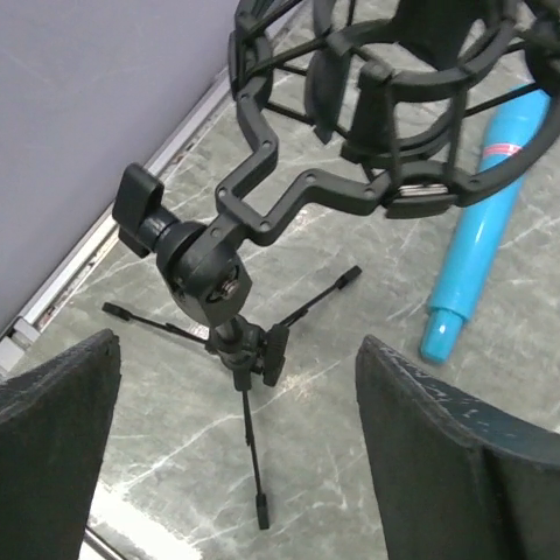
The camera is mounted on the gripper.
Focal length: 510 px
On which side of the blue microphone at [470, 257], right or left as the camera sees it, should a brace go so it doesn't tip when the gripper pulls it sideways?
left
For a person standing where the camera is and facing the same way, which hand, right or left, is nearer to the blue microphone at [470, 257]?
right
